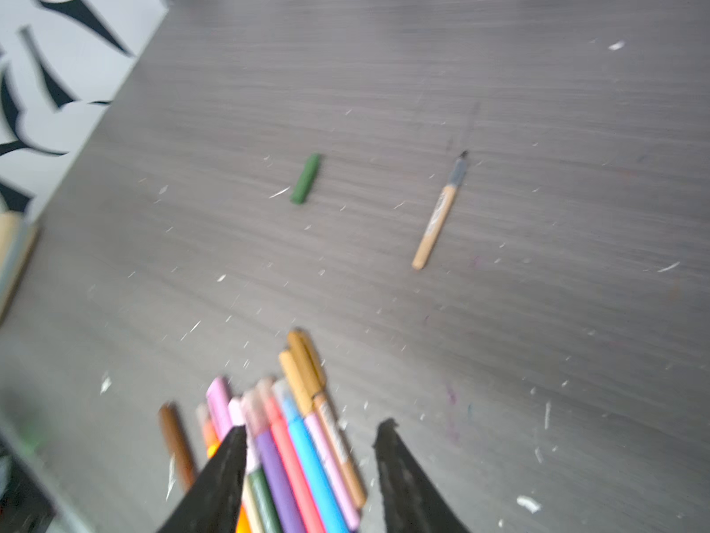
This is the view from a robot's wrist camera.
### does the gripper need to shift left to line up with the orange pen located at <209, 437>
yes

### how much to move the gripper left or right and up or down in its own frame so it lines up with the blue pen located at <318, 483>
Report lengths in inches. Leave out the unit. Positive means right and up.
[0.2, -6.2]

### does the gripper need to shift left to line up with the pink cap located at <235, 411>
yes

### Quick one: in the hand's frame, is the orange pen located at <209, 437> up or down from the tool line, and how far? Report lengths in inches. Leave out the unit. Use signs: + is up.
-6.5

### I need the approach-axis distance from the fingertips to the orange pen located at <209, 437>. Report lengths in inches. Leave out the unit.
4.7

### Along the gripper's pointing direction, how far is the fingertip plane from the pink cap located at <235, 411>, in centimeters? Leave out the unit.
13.0

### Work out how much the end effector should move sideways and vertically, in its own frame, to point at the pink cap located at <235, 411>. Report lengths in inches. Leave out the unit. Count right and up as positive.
[-2.7, -5.8]

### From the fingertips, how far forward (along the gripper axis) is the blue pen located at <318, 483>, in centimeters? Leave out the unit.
7.7

